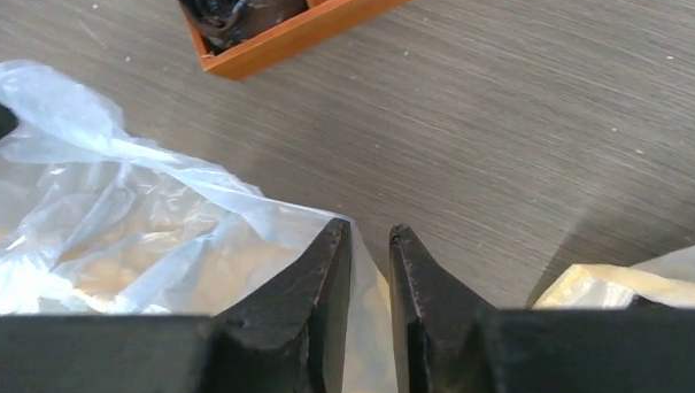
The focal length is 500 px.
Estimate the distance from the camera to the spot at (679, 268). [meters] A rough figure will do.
0.27
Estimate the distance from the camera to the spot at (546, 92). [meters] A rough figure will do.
0.33
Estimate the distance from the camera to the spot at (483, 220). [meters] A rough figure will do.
0.35
